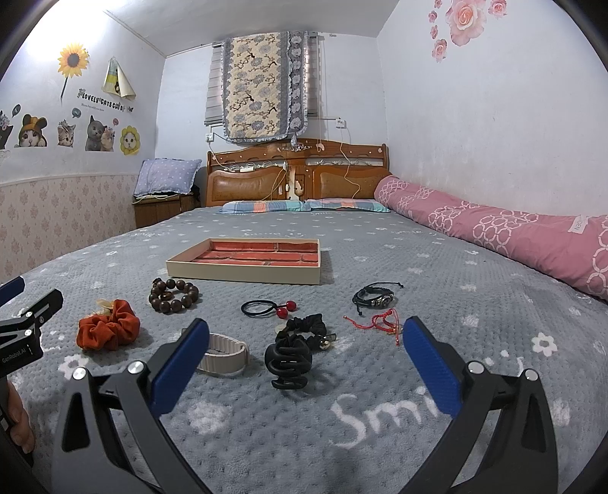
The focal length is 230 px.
The estimated depth of the spot at pixel (437, 138) from the camera is 1.2 meters.
The estimated depth of the spot at pixel (124, 170) from the camera is 1.6 meters.
The estimated depth of the spot at pixel (398, 111) from the camera is 1.7 meters.
The estimated depth of the spot at pixel (116, 201) from the camera is 1.6 meters.
The estimated depth of the spot at pixel (359, 138) from the camera is 2.1 meters.
